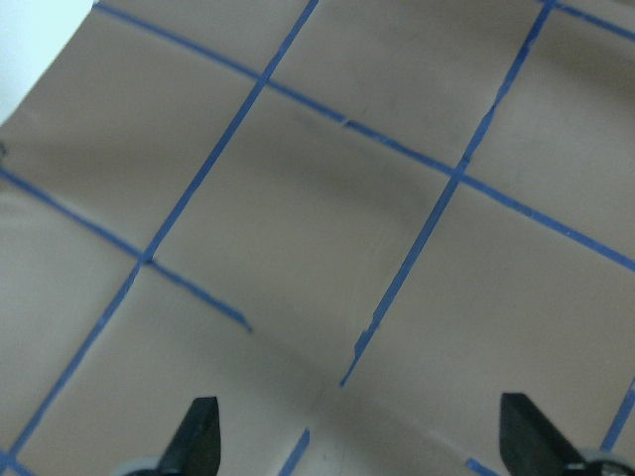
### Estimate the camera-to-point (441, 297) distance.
around 45.9 cm

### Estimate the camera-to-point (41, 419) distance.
around 47.2 cm

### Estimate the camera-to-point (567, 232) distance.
around 46.0 cm

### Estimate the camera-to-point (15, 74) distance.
around 55.2 cm

